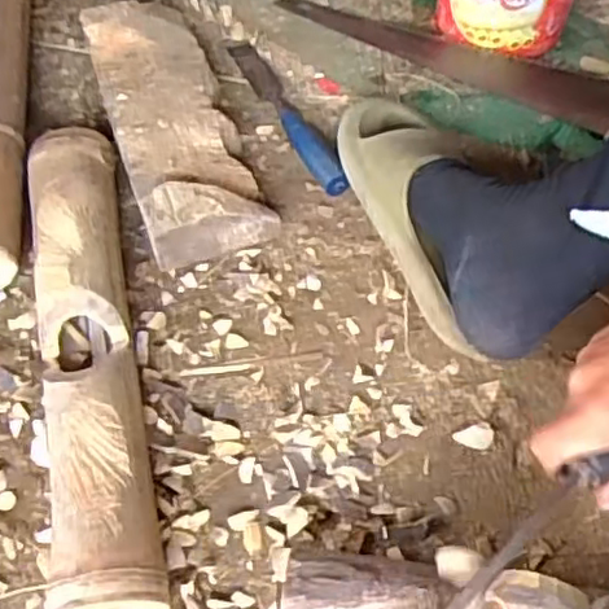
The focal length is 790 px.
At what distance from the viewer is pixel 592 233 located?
0.533 meters

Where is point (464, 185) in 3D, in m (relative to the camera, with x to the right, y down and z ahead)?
(0.117, -0.087, 0.587)

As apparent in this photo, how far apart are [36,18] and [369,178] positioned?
0.419m

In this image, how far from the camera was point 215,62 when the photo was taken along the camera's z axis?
2.602 ft

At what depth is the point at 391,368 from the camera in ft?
1.983

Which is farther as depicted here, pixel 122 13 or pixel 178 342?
pixel 122 13

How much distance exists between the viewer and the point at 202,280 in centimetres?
66.1

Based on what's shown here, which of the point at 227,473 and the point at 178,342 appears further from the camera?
the point at 178,342

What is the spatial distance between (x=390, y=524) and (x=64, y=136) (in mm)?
407

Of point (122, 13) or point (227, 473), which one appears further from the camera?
point (122, 13)

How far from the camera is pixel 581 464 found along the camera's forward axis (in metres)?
0.443

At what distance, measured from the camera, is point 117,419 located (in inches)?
21.25

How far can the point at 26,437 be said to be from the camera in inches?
23.11

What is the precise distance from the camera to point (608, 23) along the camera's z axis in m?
0.829

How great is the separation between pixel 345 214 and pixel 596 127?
0.775 feet

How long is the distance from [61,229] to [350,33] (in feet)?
1.189

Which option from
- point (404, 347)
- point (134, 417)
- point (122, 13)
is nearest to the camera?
point (134, 417)

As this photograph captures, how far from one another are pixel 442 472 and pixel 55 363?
29.5cm

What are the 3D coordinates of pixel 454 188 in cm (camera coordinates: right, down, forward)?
(11.0, -8.6, 59.0)

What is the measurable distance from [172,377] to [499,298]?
9.96 inches

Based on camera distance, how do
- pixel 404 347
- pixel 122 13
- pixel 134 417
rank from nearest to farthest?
pixel 134 417
pixel 404 347
pixel 122 13

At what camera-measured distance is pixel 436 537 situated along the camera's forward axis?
541 mm

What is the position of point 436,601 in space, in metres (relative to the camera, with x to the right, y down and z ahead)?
(0.076, 0.173, 0.462)
